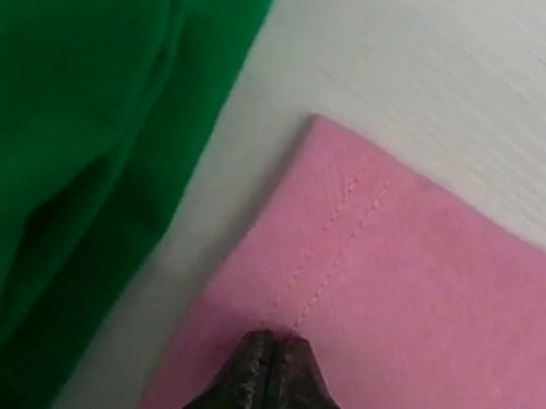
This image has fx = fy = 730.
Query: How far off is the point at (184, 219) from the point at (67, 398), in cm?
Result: about 4.4 centimeters
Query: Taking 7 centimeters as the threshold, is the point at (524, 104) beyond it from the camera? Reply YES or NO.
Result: YES
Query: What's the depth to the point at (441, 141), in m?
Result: about 0.158 meters
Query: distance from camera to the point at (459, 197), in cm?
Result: about 15.8 centimeters
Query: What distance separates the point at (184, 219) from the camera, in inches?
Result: about 6.0 inches
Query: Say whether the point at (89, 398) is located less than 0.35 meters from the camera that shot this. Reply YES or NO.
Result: YES
